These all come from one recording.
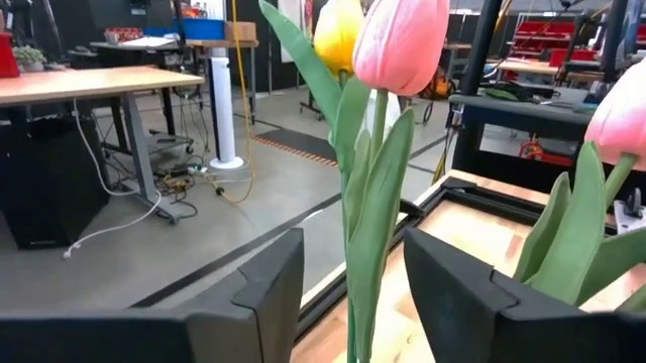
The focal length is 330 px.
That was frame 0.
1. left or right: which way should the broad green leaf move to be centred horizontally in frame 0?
left
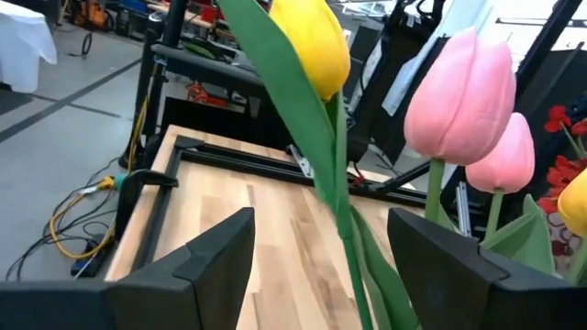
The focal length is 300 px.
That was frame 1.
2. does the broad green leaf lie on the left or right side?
right
